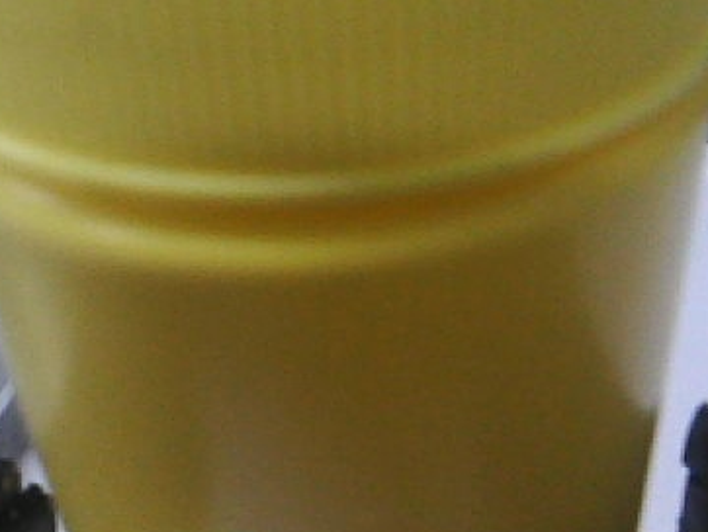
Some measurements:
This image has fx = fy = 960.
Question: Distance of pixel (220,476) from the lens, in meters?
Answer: Somewhere near 0.077m.

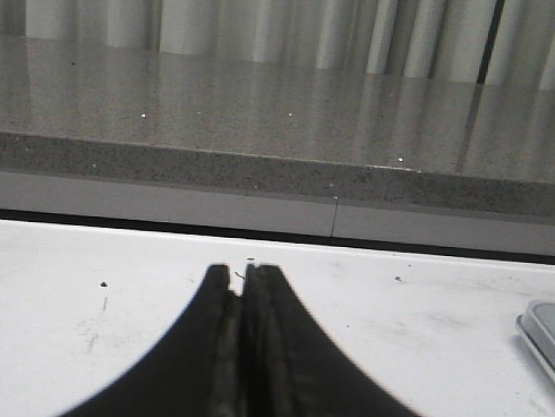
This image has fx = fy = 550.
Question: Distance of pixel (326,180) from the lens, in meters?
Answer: Somewhere near 0.579m.

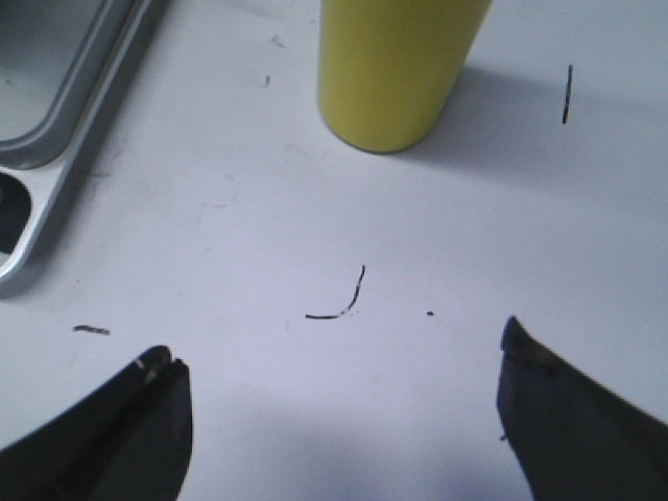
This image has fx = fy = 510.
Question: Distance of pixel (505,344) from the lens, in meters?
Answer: Somewhere near 0.115m.

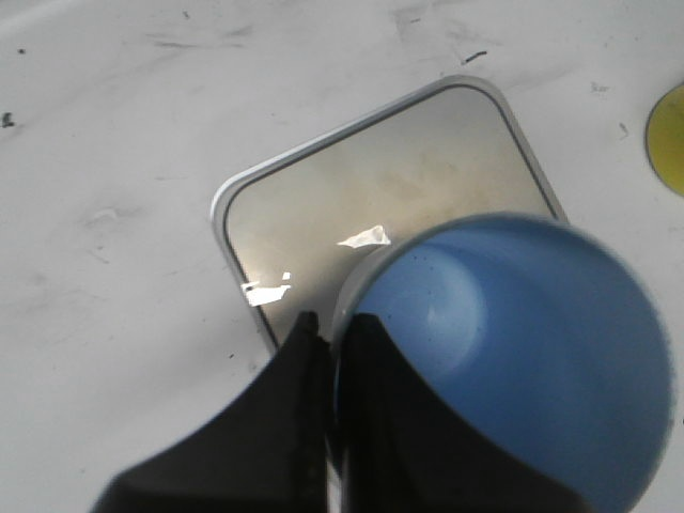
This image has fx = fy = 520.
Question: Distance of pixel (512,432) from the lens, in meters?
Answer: Somewhere near 0.153m.

